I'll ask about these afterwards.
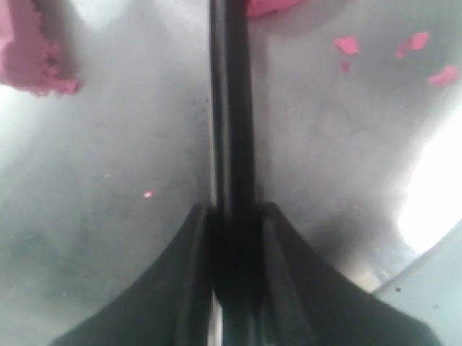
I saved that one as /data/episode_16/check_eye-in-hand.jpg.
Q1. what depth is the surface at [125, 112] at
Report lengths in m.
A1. 0.118

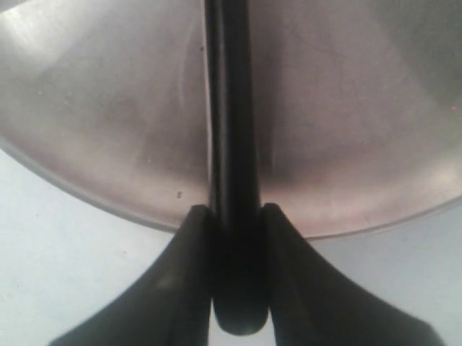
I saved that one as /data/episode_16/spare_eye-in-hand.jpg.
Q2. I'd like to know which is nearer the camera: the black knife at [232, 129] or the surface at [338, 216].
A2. black knife at [232, 129]

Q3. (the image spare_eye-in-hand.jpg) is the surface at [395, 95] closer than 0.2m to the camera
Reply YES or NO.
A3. YES

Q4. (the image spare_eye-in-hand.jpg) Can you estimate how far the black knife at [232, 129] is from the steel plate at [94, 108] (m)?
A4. 0.054

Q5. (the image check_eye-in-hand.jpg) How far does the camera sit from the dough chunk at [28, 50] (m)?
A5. 0.106

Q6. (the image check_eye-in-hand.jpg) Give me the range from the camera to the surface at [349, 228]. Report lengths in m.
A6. 0.126

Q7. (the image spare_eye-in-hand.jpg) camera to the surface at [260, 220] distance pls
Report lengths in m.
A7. 0.108

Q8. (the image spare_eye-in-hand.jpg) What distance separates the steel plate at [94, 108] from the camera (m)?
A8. 0.132

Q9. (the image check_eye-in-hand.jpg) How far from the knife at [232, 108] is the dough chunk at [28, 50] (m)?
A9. 0.062

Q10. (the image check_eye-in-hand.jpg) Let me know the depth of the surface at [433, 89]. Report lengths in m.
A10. 0.120

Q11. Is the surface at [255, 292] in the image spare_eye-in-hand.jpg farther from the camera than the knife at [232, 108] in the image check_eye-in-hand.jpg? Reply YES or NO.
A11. NO

